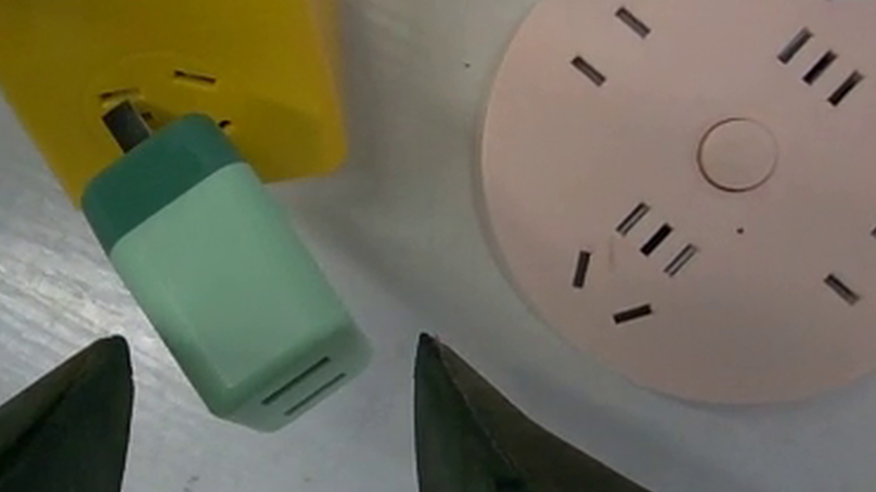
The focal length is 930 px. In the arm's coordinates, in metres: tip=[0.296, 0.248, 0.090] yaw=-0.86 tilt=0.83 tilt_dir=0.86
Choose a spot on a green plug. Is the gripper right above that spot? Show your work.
Green plug: at (216, 263)
Spot straight below the gripper: (266, 363)
Error right in the picture ≈ -0.005 m
Error up in the picture ≈ 0.017 m
Picture right, in the arm's axes = (cos(yaw), sin(yaw)) = (cos(-0.86), sin(-0.86)) = (0.652, -0.758)
Picture up, in the arm's axes = (-sin(yaw), cos(yaw)) = (0.758, 0.652)
Move = error right × picture right + error up × picture up = -0.005 × (0.652, -0.758) + 0.017 × (0.758, 0.652) = (0.010, 0.015) m
Goal = tip + move = (0.296, 0.248) + (0.010, 0.015) = (0.306, 0.263) m
Distance to move = √(0.010² + 0.015²) = 0.018 m
Lined up (within 0.02 m)? 0.018 < 0.02, so yes
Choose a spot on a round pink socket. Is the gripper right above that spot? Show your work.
Round pink socket: at (746, 136)
Spot straight below the gripper: (266, 363)
Error right in the picture ≈ 0.085 m
Error up in the picture ≈ 0.039 m
Picture right, in the arm's axes = (cos(yaw), sin(yaw)) = (cos(-0.86), sin(-0.86)) = (0.652, -0.758)
Picture up, in the arm's axes = (-sin(yaw), cos(yaw)) = (0.758, 0.652)
Move = error right × picture right + error up × picture up = 0.085 × (0.652, -0.758) + 0.039 × (0.758, 0.652) = (0.085, -0.039) m
Goal = tip + move = (0.296, 0.248) + (0.085, -0.039) = (0.381, 0.209) m
Distance to move = √(0.085² + (-0.039)²) = 0.094 m
Lined up (within 0.02 m)? 0.094 ≥ 0.02, so no
